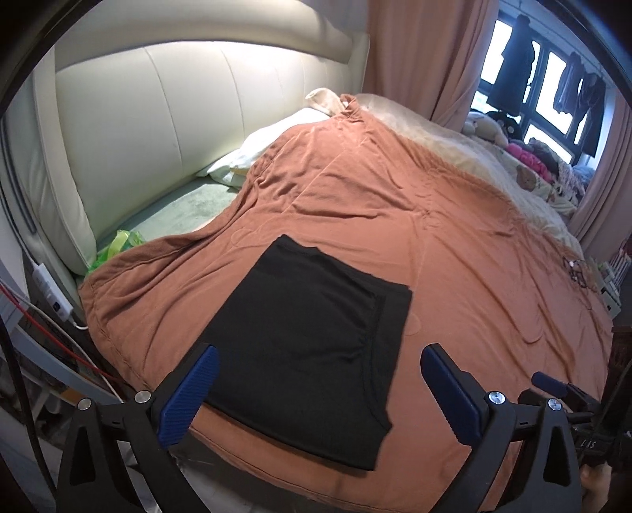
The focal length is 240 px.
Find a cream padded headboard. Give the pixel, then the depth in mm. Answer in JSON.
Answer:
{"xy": [130, 130], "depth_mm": 311}

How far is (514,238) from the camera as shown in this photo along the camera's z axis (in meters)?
0.699

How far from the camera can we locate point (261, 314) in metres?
0.334

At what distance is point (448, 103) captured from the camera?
107.6 centimetres

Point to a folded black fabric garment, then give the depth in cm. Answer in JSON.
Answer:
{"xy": [311, 351], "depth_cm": 30.5}

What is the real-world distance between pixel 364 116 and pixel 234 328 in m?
0.843

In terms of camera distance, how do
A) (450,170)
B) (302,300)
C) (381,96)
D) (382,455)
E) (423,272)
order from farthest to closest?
(381,96), (450,170), (423,272), (302,300), (382,455)

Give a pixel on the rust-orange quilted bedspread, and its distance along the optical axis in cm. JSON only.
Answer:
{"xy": [454, 245], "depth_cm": 57.6}

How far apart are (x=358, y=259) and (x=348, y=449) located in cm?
34.0

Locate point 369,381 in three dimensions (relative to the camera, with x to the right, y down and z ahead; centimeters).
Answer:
(6.7, 14.3, 28.5)

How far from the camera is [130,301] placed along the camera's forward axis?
297 mm

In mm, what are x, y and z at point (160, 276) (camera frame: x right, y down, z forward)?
(-257, 10, 339)

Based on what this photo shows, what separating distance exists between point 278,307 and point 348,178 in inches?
15.05

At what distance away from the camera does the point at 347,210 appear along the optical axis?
555 mm

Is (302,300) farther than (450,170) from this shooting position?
No

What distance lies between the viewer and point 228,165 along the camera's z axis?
1.874 ft

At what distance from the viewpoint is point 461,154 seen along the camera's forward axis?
85.6 cm

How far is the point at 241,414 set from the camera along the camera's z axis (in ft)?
0.750

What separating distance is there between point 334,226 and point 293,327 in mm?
275

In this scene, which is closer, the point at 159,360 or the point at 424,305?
the point at 159,360
